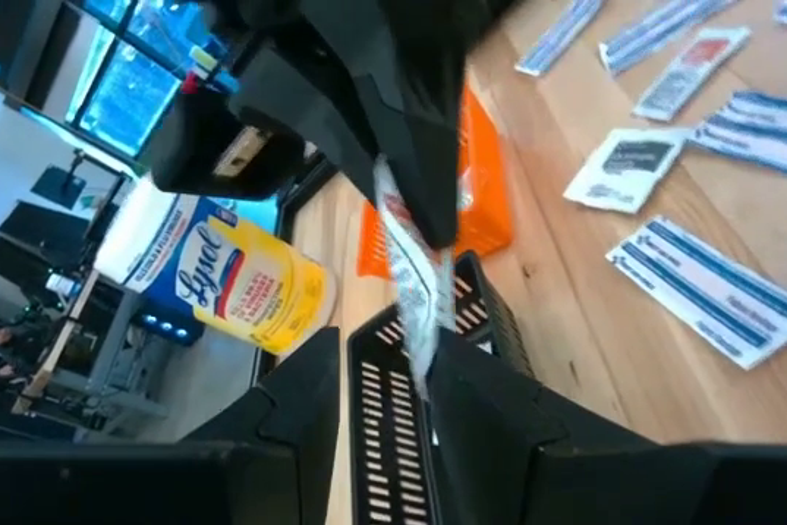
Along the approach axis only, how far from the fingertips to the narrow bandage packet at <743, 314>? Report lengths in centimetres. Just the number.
8.8
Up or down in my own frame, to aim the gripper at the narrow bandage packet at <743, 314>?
down
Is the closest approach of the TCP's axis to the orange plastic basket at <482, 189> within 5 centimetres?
nope
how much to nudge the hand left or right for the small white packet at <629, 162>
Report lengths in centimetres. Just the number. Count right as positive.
16.2
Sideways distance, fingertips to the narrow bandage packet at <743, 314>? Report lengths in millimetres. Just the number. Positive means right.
163
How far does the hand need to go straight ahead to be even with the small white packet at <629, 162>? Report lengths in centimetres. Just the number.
19.2
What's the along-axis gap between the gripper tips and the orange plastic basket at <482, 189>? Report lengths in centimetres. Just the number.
22.1
